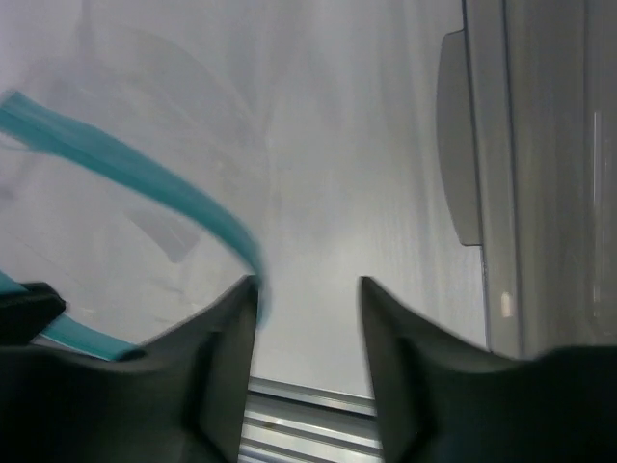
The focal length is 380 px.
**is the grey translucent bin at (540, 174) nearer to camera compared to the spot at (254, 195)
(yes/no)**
yes

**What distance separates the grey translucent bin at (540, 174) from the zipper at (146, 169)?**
approximately 31.8 centimetres

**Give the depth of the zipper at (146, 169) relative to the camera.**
approximately 34.9 centimetres

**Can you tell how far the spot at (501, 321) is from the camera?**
approximately 17.3 centimetres

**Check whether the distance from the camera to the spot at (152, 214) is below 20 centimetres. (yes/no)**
no

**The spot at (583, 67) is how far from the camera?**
approximately 20.5 centimetres

